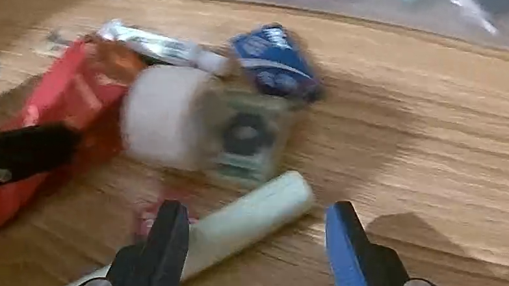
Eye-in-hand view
Measured across, the white tape roll seen at (172, 107) comes to 3.7 centimeters.
For the red packet seen at (82, 90) versus the white tape roll seen at (172, 107), the deeper object is the red packet.
The distance from the camera to the blue packet seen at (270, 57) is 18.5 centimeters.
